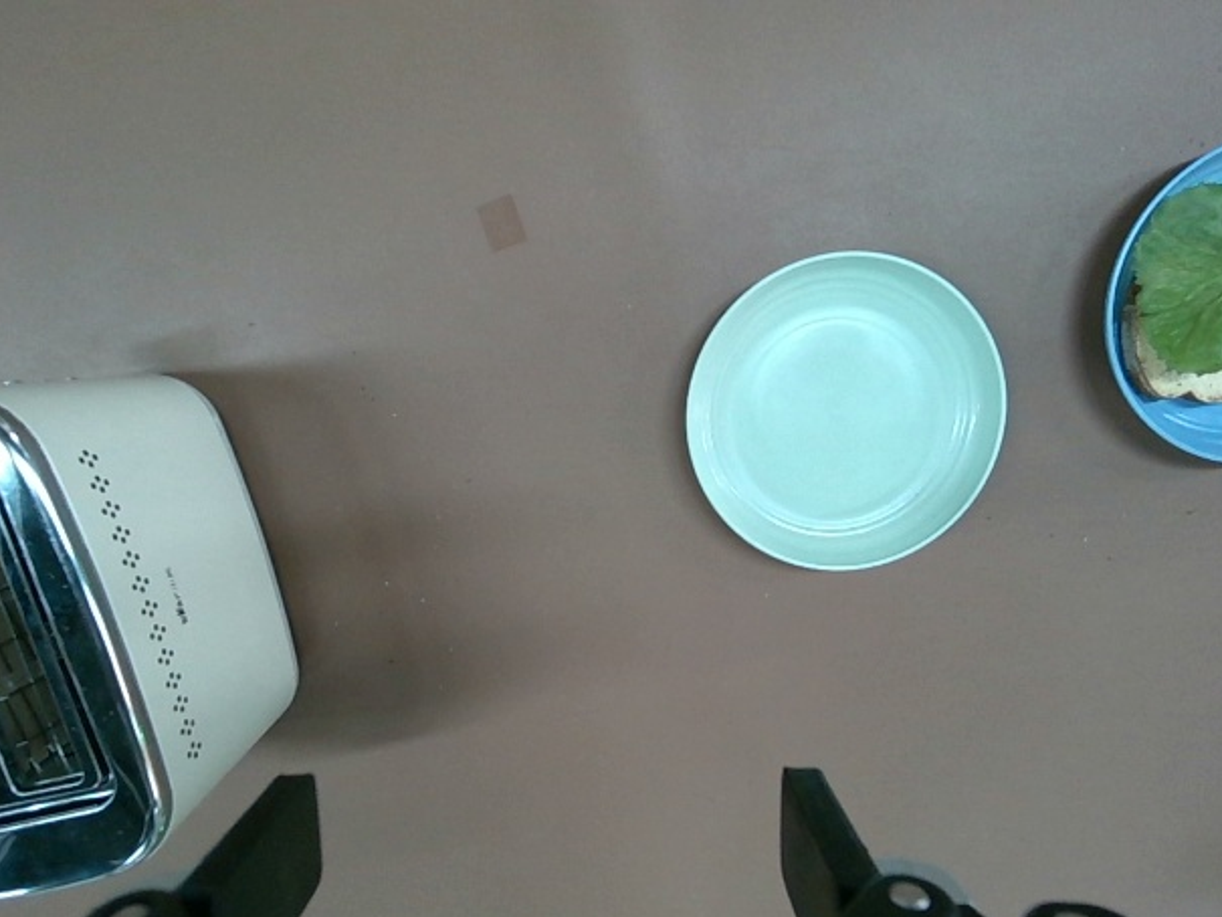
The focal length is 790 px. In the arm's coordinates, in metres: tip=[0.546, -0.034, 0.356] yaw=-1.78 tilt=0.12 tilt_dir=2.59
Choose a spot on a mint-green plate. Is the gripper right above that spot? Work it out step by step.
Mint-green plate: pixel (845, 406)
Going straight down, the gripper lands at: (610, 476)
Error right in the picture: about 0.152 m
Error up in the picture: about 0.044 m
Picture right, in the arm's axes = (cos(yaw), sin(yaw)) = (cos(-1.78), sin(-1.78)) = (-0.208, -0.978)
Picture up, in the arm's axes = (-sin(yaw), cos(yaw)) = (0.978, -0.208)
Move = error right * picture right + error up * picture up = 0.152 * (-0.208, -0.978) + 0.044 * (0.978, -0.208) = (0.011, -0.158) m
Goal = tip + move = (0.546, -0.034) + (0.011, -0.158) = (0.557, -0.192) m
Distance to move = sqrt(0.011^2 + (-0.158)^2) = 0.158 m
Lined up (within 0.02 m)? 0.158 >= 0.02, so no
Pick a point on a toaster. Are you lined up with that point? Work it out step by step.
Toaster: pixel (174, 586)
Going straight down, the gripper lands at: (610, 476)
Error right in the picture: about -0.228 m
Error up in the picture: about -0.031 m
Picture right, in the arm's axes = (cos(yaw), sin(yaw)) = (cos(-1.78), sin(-1.78)) = (-0.208, -0.978)
Picture up, in the arm's axes = (-sin(yaw), cos(yaw)) = (0.978, -0.208)
Move = error right * picture right + error up * picture up = -0.228 * (-0.208, -0.978) + (-0.031) * (0.978, -0.208) = (0.017, 0.229) m
Goal = tip + move = (0.546, -0.034) + (0.017, 0.229) = (0.563, 0.195) m
Distance to move = sqrt(0.017^2 + 0.229^2) = 0.230 m
Lined up (within 0.02 m)? 0.230 >= 0.02, so no
